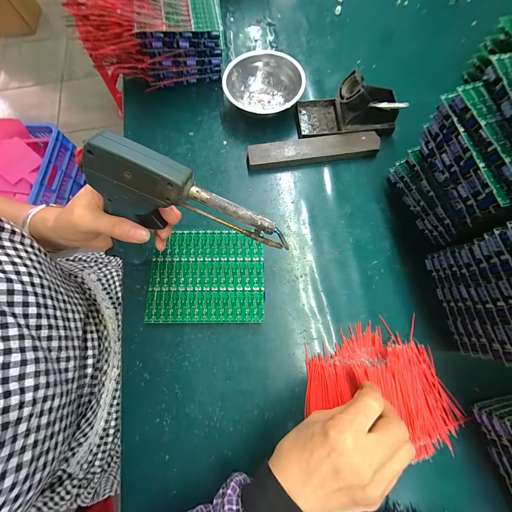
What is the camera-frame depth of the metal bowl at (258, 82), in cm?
38.9
